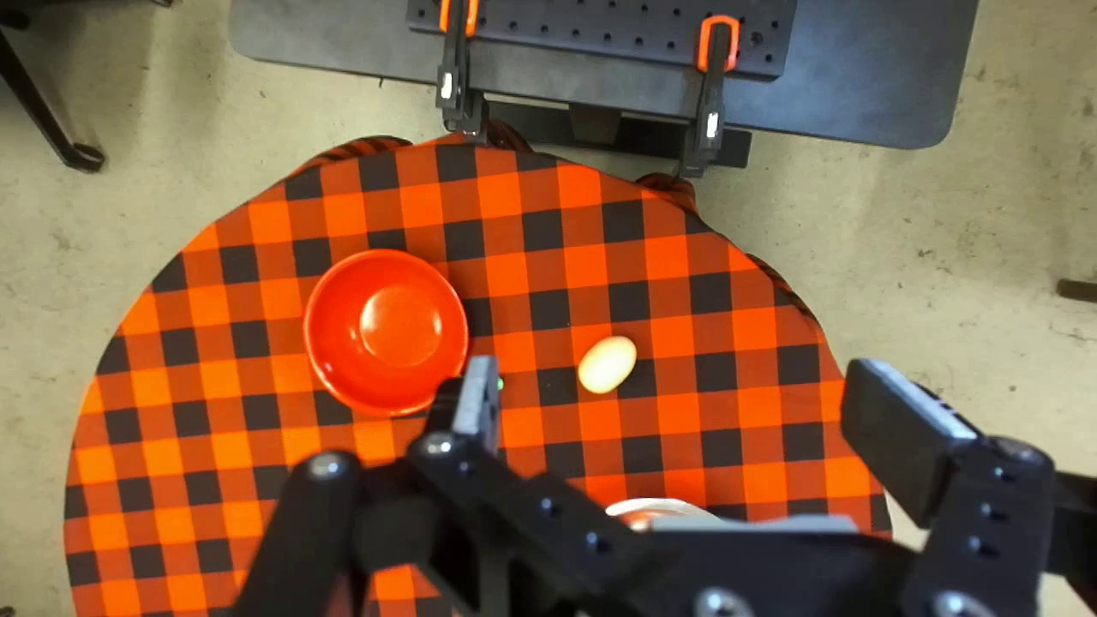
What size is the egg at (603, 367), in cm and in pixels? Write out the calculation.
Actual size: about 6.6 cm
Endpoints: (584, 387), (630, 341)
Size in the image = sqrt((630 - 584)^2 + (387 - 341)^2) = 65 px
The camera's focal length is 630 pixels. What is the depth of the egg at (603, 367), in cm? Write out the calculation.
Distance = focal length * actual size / size in the image = 630 * 6.6 / 65 = 64.0 cm
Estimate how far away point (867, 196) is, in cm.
128.9
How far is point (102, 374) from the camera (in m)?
0.724
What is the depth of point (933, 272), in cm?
129.5
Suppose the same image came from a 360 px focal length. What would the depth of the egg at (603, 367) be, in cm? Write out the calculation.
Distance = focal length * actual size / size in the image = 360 * 6.6 / 65 = 36.6 cm
